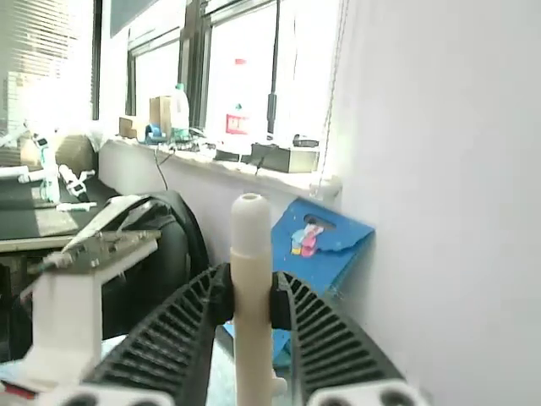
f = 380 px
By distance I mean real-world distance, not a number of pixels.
The point at [40, 94] and the point at [131, 134] are 2 feet apart.
Between the point at [162, 282] and the point at [347, 211], the greater distance from the camera belongs to the point at [162, 282].
The z-distance from the camera to the point at [9, 85] is 6 feet.
For the point at [131, 134] versus the point at [40, 94], the deeper object is the point at [40, 94].
The distance from the camera to the point at [183, 19] is 5 feet.
The point at [42, 114] sits 6 feet from the camera.
The distance from the point at [9, 85] to the point at [347, 211] is 7 feet.
